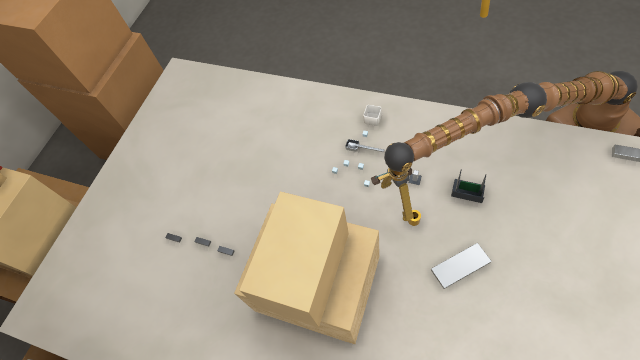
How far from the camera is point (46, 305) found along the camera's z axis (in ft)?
6.113

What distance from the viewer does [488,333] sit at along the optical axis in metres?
1.587

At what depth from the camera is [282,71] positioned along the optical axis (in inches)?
138.45

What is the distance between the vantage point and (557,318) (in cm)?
158.3

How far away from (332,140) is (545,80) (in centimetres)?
196.9

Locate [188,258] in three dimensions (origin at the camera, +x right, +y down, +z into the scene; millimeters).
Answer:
(-574, 342, 1886)

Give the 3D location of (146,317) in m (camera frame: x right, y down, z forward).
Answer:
(-0.715, 0.566, 1.781)

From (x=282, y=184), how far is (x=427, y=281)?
2.527 feet

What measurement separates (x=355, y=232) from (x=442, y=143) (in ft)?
1.420

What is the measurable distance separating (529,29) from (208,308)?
3163 millimetres

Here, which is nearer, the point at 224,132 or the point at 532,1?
the point at 224,132

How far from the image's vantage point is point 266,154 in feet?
6.896

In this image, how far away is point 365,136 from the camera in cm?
207.2

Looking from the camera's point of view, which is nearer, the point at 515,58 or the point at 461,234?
the point at 461,234

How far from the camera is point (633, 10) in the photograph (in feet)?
11.020

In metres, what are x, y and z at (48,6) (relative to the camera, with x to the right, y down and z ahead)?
(-1.302, -0.832, 2.074)

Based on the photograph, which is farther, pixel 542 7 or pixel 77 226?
pixel 542 7

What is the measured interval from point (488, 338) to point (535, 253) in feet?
1.292

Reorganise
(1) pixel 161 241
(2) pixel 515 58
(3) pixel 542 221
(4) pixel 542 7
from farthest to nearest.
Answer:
1. (4) pixel 542 7
2. (2) pixel 515 58
3. (1) pixel 161 241
4. (3) pixel 542 221

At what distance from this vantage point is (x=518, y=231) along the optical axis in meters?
1.758

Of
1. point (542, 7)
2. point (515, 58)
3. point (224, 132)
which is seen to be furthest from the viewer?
point (542, 7)

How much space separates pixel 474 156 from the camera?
76.84 inches

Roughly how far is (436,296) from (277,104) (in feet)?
4.005
